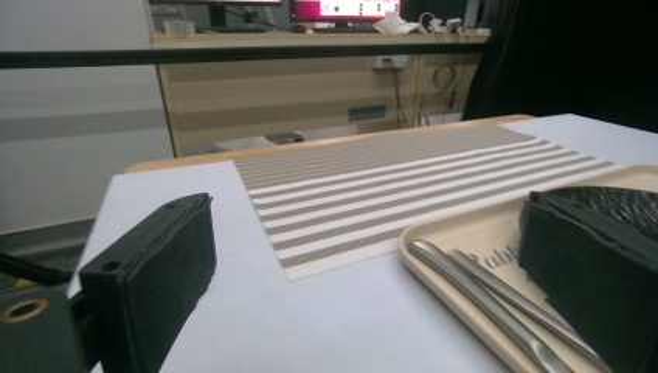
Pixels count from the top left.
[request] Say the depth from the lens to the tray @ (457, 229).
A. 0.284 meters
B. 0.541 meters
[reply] A
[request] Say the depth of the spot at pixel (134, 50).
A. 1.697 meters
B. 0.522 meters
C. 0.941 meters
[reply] C
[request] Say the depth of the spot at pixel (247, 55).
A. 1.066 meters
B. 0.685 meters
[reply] A
